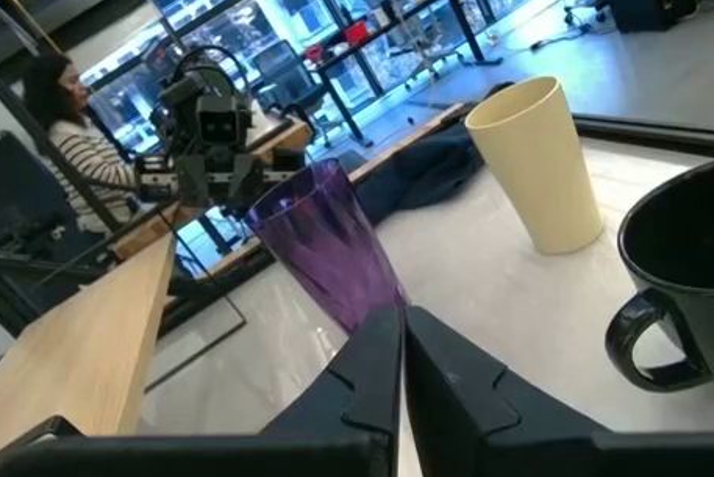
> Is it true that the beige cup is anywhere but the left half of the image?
yes
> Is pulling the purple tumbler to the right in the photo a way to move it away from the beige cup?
no
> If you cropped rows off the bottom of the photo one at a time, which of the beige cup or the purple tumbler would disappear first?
the purple tumbler
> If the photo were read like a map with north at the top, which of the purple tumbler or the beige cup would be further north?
the beige cup
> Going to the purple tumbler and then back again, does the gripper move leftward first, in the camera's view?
yes
